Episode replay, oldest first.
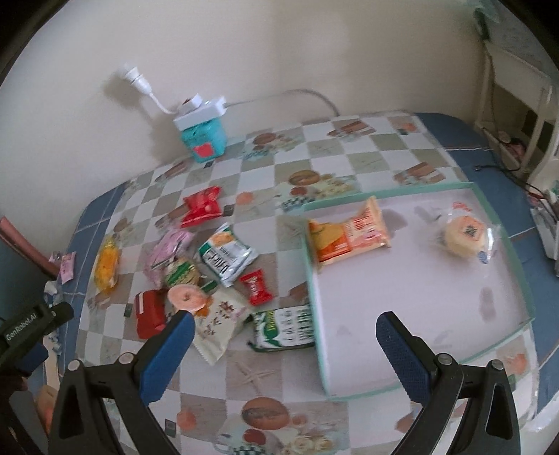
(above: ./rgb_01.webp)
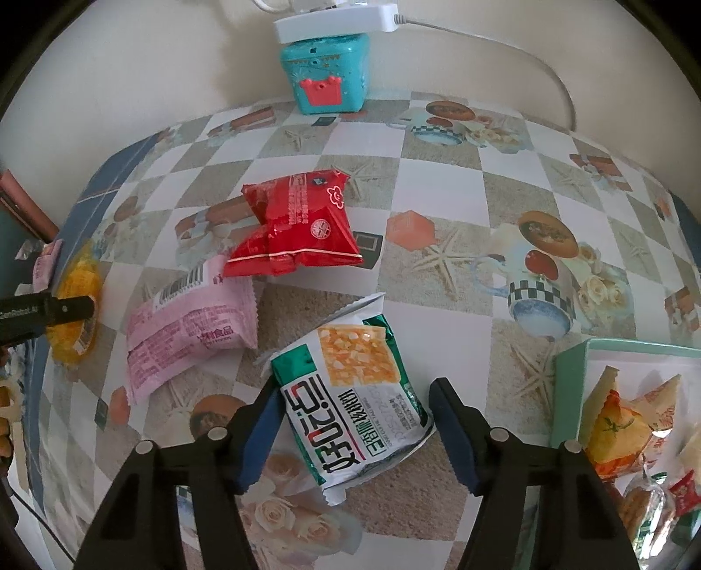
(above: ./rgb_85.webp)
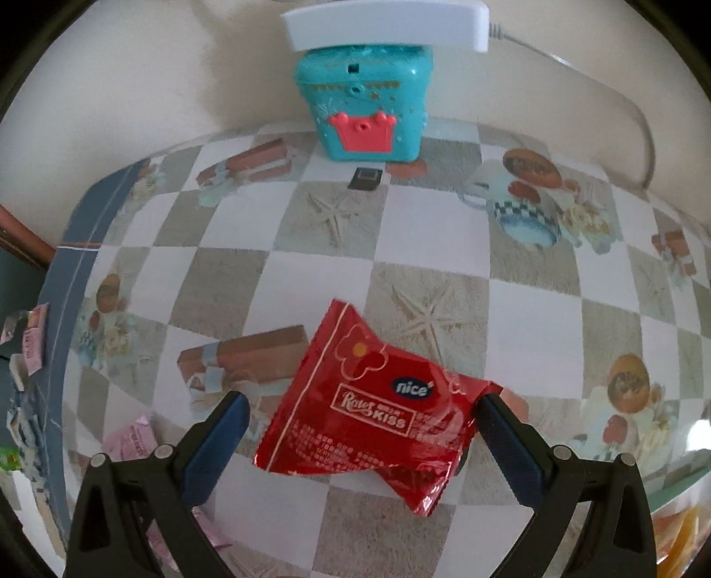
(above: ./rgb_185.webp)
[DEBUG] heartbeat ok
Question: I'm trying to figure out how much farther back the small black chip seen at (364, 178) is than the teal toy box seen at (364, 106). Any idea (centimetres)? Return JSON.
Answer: {"result_cm": 5}

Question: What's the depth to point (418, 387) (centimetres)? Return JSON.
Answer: {"result_cm": 10}

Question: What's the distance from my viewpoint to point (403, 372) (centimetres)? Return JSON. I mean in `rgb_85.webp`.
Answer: {"result_cm": 10}

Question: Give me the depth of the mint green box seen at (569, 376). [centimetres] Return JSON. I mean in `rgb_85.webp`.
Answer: {"result_cm": 10}

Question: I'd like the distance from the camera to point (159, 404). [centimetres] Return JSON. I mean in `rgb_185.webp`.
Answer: {"result_cm": 14}

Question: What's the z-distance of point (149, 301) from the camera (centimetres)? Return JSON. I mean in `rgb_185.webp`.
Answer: {"result_cm": 17}

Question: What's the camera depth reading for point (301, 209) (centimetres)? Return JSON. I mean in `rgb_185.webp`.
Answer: {"result_cm": 17}

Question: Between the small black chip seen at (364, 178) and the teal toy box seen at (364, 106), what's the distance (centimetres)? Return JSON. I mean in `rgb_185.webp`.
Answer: {"result_cm": 5}

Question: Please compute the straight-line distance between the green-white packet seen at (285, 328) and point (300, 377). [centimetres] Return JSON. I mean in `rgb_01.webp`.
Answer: {"result_cm": 6}

